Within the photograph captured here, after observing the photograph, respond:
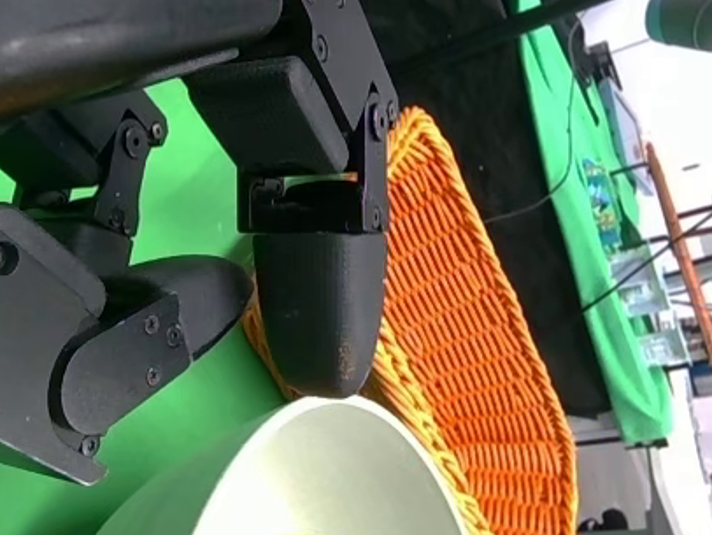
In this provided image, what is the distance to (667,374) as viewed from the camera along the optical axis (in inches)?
43.71

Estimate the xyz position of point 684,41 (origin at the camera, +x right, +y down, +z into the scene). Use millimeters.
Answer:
(656, -454, 1392)

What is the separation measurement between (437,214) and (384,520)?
0.214 meters

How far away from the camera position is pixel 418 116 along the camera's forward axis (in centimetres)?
41.6

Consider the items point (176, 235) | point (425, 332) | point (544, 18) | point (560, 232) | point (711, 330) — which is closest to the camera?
point (176, 235)

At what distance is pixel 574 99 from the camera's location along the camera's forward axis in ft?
3.351

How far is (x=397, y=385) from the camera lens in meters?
0.281

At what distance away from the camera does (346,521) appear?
288 millimetres

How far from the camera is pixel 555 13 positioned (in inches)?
30.37

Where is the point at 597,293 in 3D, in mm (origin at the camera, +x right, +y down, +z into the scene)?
(325, 34, 962)

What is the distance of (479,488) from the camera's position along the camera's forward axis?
475mm

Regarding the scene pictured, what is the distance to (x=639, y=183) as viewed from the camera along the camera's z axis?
4.947 ft

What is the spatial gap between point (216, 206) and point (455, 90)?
0.599 metres

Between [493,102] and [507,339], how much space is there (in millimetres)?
480

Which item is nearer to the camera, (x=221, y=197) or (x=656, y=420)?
(x=221, y=197)

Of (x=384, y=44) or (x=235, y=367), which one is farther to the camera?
(x=384, y=44)

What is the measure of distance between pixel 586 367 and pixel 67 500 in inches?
35.64

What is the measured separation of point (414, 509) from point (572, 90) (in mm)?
886

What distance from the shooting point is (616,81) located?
1.661 metres

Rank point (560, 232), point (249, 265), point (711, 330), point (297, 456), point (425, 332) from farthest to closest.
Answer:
point (711, 330), point (560, 232), point (425, 332), point (249, 265), point (297, 456)

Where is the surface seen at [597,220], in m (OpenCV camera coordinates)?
(0.344, -0.069, 1.010)

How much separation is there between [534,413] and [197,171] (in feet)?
0.952

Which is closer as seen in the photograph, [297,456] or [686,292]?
[297,456]
